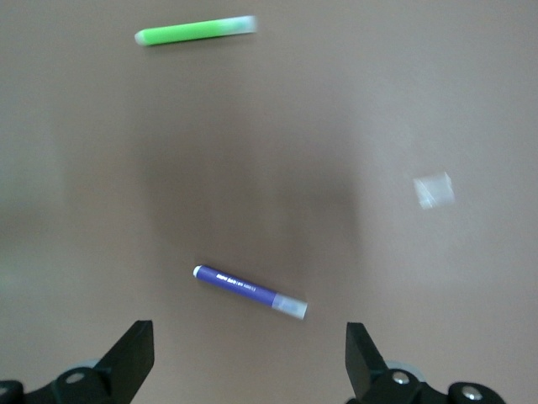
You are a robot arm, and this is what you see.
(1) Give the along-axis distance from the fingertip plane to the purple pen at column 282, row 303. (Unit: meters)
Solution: 0.175
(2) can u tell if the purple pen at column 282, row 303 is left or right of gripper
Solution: right
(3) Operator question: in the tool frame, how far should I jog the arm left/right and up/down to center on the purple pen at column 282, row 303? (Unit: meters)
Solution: right 0.022; down 0.056
